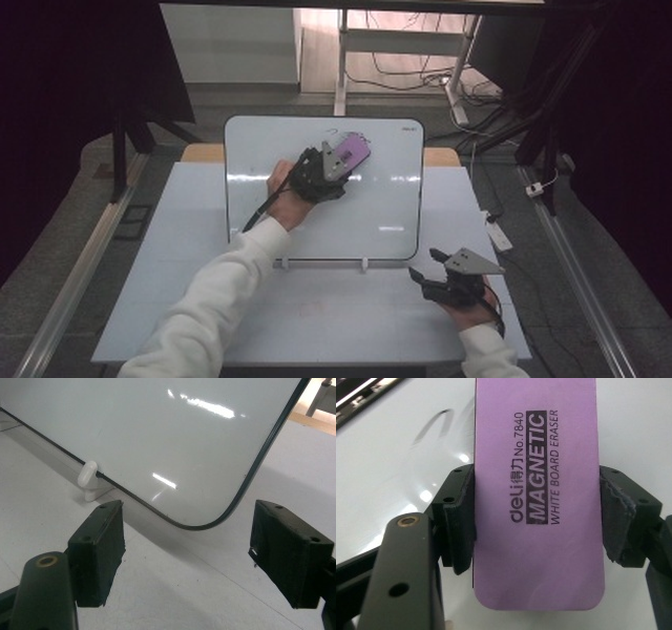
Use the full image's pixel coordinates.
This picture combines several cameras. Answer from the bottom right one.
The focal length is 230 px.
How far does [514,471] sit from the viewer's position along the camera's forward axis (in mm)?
107

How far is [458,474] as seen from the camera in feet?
0.344

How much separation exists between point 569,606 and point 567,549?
2.5cm

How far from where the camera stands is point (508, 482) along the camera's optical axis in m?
0.106

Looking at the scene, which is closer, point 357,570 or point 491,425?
point 357,570

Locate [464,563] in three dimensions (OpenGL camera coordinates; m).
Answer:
(-0.015, -0.023, -0.088)

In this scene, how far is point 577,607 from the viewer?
9.7cm

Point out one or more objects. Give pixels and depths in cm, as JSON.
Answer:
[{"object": "eraser", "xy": [539, 494], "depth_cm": 10.4}]

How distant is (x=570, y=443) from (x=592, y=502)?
0.096 ft

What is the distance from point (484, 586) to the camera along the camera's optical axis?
0.336ft

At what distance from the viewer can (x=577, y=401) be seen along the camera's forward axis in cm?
10.8

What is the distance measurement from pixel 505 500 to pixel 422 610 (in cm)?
6.4

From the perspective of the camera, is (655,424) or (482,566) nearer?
(482,566)

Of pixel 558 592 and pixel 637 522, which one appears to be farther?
pixel 558 592

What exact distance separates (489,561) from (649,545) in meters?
0.064

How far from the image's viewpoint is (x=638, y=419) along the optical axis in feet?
1.198

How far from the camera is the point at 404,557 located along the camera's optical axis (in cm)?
6.4

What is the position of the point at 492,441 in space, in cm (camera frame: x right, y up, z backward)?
(-0.5, 3.0, -11.0)
